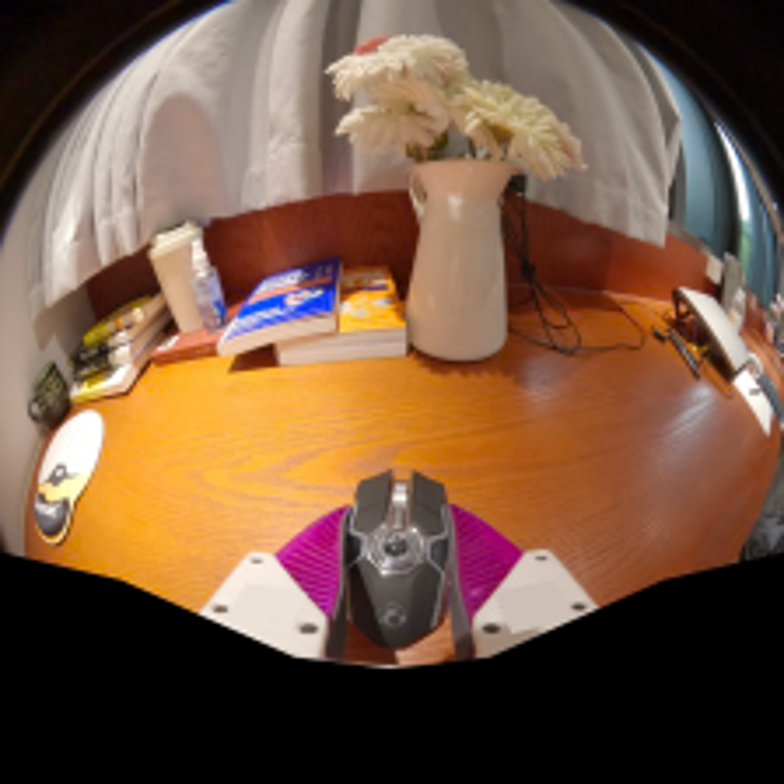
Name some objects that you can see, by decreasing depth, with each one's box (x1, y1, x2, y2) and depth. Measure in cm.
- orange book: [150, 304, 242, 364]; 36.2 cm
- blue book: [217, 256, 340, 357]; 35.1 cm
- orange book: [276, 266, 410, 364]; 35.1 cm
- clear pump bottle: [192, 238, 228, 332]; 33.6 cm
- white ceramic pitcher: [406, 158, 514, 360]; 30.1 cm

